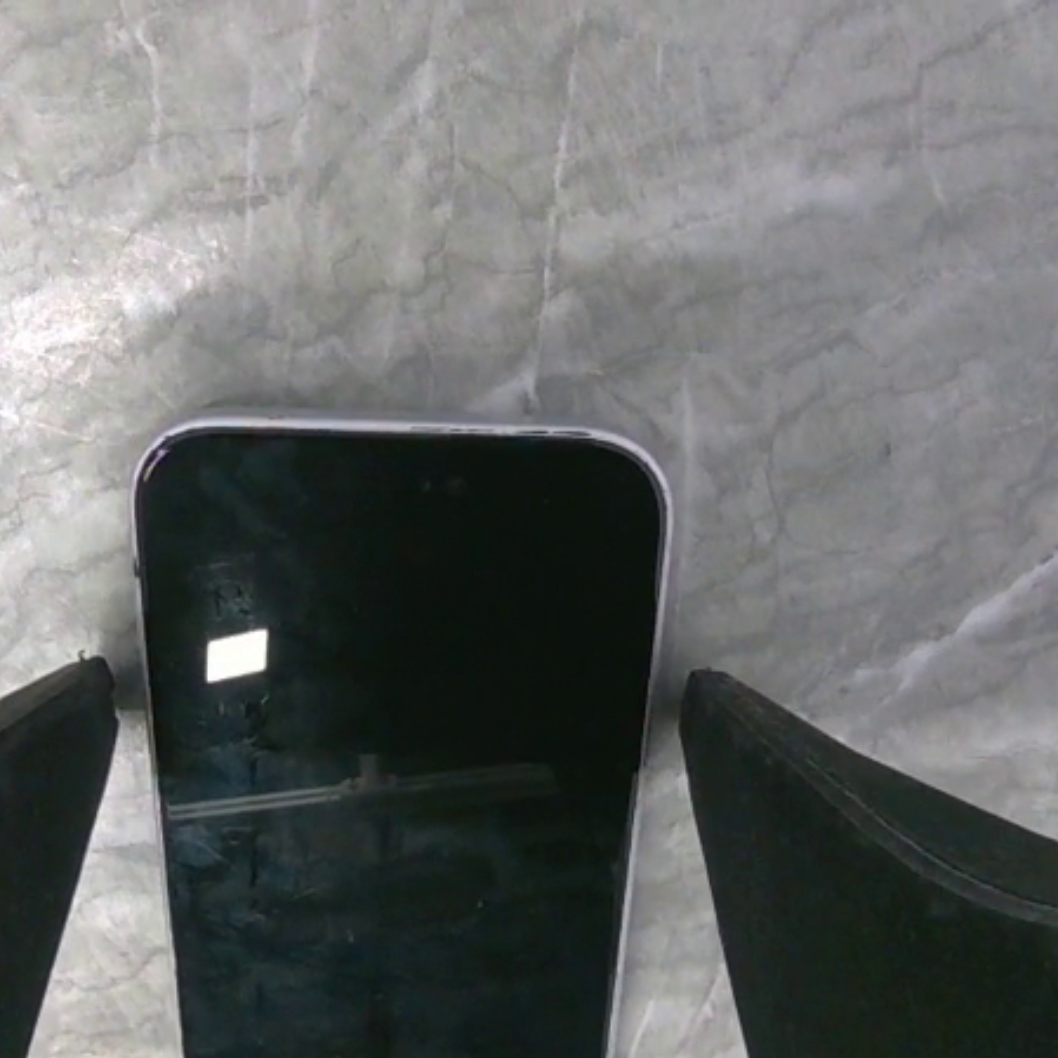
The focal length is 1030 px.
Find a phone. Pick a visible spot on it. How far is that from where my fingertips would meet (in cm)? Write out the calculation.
Where the fingertips would meet: at (391, 689), depth ≈ 14.9 cm
Phone: at (401, 571), depth ≈ 13.7 cm
Forward = object depth - fingertip depth = 13.7 - 14.9 = -1.2 cm
Right of the fingertips ≈ 0.2 cm
Down from the fingertips ≈ -1.7 cm
Straight-line distance = sqrt(forward^2 + right^2 + down^2) = sqrt((-1.2)^2 + 0.2^2 + (-1.7)^2) = 2.1 cm
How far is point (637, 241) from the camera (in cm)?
13.2
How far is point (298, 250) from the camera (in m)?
0.133
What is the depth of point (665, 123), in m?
0.127
